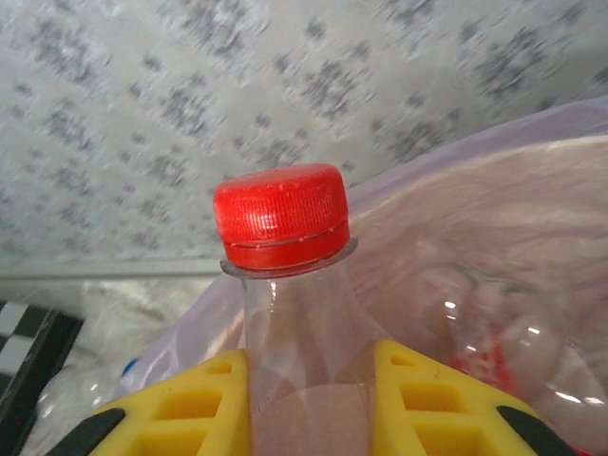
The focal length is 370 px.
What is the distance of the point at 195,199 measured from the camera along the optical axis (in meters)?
0.399

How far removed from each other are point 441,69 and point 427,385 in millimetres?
224

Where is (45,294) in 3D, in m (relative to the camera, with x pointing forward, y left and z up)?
(0.542, 0.384, -0.097)

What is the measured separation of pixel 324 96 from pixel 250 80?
0.175ft

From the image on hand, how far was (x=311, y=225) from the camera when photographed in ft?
0.247

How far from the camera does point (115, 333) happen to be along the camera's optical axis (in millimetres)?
475

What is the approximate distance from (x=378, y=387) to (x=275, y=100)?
0.241 metres

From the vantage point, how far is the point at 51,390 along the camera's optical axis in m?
0.454

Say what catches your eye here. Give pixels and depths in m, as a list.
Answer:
- red cap [283,216]: 0.074 m
- wall [142,114]: 0.296 m

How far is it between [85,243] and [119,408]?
0.532m

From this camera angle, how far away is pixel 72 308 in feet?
1.685

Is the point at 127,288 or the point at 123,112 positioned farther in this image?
the point at 127,288

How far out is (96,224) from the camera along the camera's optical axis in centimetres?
46.7

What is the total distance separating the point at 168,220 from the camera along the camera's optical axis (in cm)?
44.4

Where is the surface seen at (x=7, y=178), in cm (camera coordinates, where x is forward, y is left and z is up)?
(39.1, 31.8, 5.4)

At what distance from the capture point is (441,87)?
0.824ft

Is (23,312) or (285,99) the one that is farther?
(23,312)

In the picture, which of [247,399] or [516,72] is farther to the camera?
[516,72]
